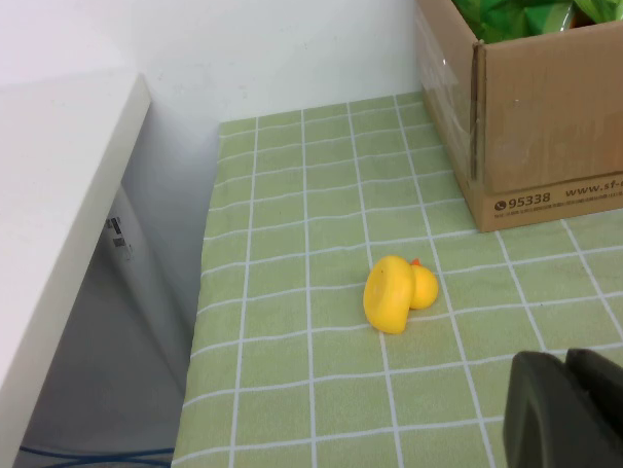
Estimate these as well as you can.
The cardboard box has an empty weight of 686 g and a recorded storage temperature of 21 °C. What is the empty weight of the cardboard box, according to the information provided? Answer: 686 g
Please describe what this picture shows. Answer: A small yellow toy lies on a green cloth with a white grid pattern, with a cardboard box containing green packages behind it and a dark object at the lower right edge.
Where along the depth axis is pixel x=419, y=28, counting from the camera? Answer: 561 mm
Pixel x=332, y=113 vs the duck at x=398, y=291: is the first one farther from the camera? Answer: yes
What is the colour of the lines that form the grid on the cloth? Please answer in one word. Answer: White
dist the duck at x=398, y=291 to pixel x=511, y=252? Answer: 100 mm
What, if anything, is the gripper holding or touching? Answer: The gripper does not appear to be holding or touching anything.
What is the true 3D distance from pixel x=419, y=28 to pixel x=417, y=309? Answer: 277 mm
